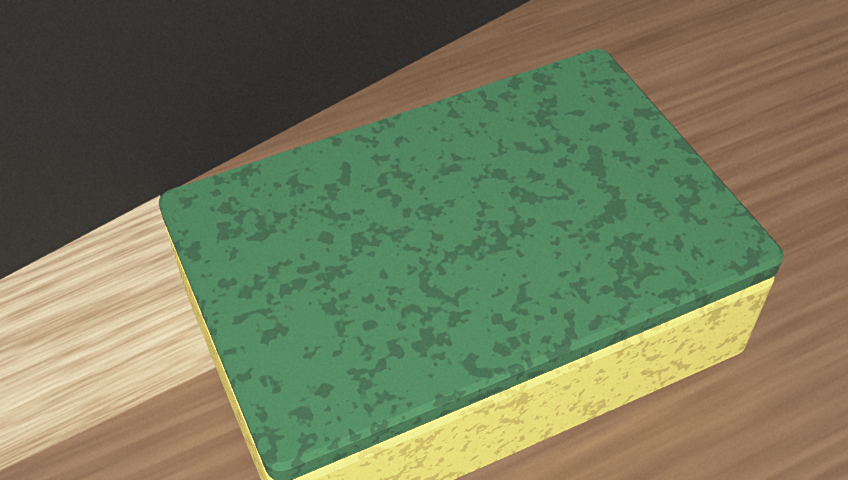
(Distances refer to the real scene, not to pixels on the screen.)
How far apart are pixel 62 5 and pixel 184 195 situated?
0.043 m

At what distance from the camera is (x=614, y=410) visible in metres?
0.212

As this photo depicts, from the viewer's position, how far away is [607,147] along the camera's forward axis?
8.36 inches

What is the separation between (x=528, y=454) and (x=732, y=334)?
0.157 ft

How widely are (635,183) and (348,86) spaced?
9.3 cm

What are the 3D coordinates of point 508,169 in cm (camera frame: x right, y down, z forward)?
(1.7, -1.4, 20.9)

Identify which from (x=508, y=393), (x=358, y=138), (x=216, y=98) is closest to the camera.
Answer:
(x=508, y=393)

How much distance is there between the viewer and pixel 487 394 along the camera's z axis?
0.180 m

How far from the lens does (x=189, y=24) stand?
22.3cm

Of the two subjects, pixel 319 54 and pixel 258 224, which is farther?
pixel 319 54

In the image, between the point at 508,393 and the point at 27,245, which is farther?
the point at 27,245

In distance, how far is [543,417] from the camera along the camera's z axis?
0.198 meters

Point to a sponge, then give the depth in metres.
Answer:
(466, 276), 0.192 metres

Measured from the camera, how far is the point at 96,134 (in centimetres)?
22.5

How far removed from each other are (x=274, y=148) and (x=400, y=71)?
42 millimetres

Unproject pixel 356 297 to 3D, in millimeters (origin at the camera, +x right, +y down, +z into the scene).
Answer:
(-12, 11, 189)

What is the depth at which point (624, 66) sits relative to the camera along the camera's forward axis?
0.915 feet

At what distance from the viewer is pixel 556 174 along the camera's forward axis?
20.8 cm
